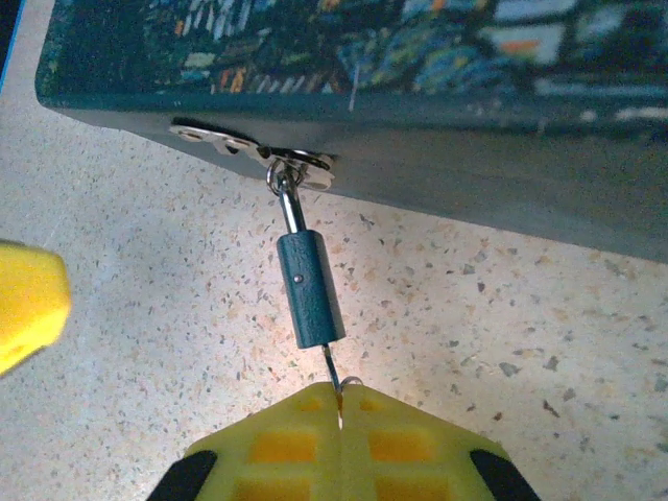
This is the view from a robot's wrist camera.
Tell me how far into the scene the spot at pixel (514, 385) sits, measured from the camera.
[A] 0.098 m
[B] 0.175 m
[A]
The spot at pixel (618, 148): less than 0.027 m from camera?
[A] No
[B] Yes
[A]
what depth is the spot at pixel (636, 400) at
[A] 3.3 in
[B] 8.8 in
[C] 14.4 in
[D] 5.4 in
[A]
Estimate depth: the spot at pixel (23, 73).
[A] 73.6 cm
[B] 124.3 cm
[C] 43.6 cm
[C]
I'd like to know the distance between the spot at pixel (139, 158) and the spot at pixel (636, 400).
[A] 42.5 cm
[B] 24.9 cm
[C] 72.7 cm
[B]
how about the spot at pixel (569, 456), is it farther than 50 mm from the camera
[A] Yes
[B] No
[A]
